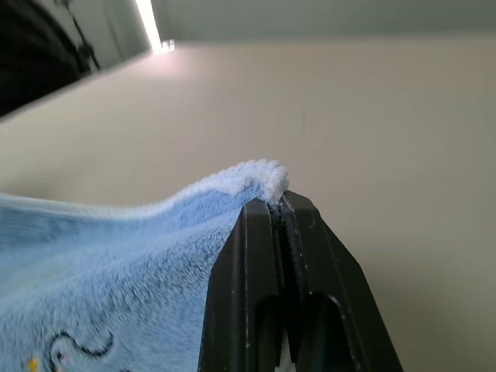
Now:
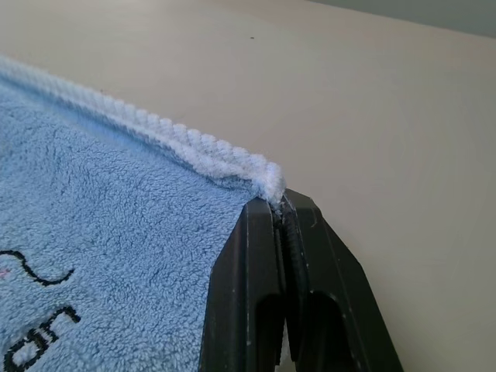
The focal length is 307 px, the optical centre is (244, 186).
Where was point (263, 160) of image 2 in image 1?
moved
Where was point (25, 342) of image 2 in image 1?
out of view
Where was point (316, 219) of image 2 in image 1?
on the gripper
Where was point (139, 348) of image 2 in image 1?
out of view
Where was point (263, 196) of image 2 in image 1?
moved
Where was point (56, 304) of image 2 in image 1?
moved
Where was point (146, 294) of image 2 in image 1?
moved
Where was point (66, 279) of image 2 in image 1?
moved
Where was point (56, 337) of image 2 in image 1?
out of view
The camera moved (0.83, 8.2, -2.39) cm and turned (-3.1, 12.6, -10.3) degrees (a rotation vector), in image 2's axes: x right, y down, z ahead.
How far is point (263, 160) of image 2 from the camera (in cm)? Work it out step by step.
Same point in image 1: it moved, so can't triangulate
Depth ≈ 11.9 cm
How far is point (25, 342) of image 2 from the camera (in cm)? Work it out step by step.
Same point in image 1: out of view, so can't triangulate
Depth ≈ 8.2 cm
